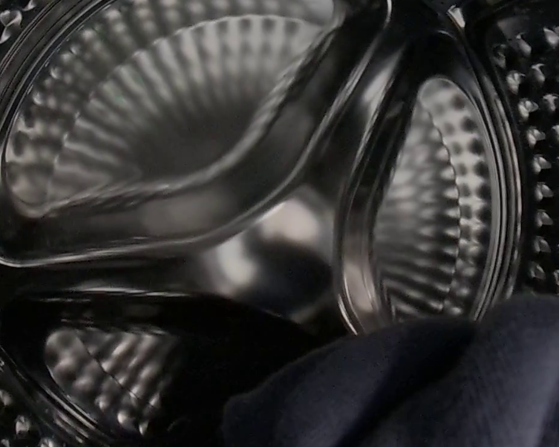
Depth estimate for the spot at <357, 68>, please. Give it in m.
0.216 m
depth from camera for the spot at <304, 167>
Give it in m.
0.203 m
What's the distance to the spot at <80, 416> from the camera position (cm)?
22.5 cm
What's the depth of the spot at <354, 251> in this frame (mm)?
214 mm
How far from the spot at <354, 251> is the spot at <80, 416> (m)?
0.274 m
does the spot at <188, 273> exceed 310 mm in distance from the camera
no
